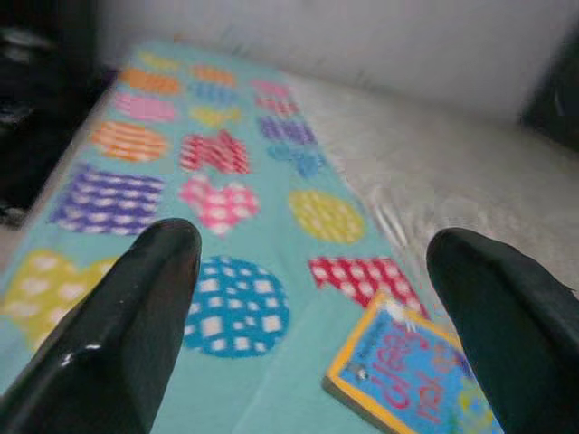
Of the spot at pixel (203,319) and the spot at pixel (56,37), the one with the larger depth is the spot at pixel (56,37).
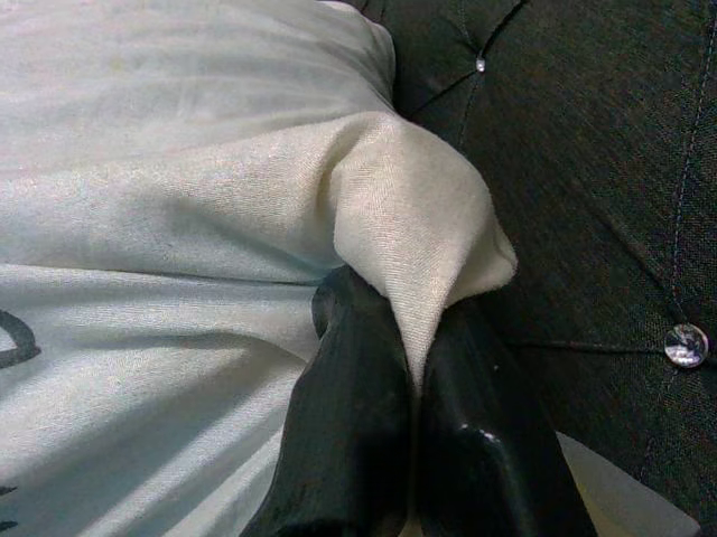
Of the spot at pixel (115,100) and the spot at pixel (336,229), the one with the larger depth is the spot at pixel (115,100).
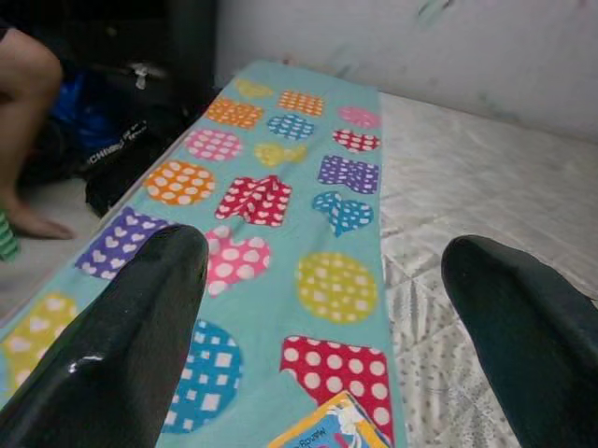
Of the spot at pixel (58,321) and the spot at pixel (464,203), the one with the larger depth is the spot at pixel (464,203).
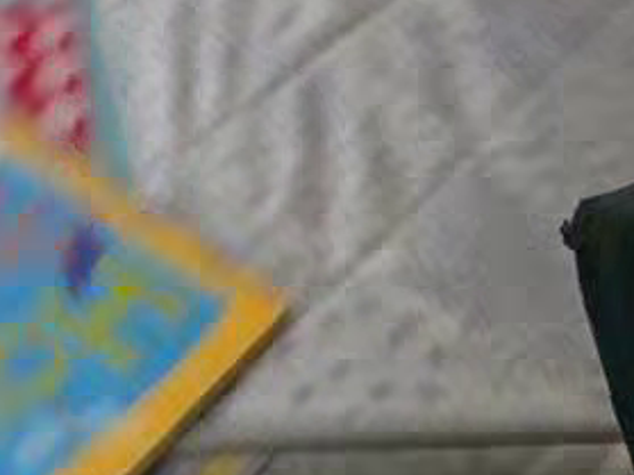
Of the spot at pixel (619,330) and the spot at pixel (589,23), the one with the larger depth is the spot at pixel (589,23).
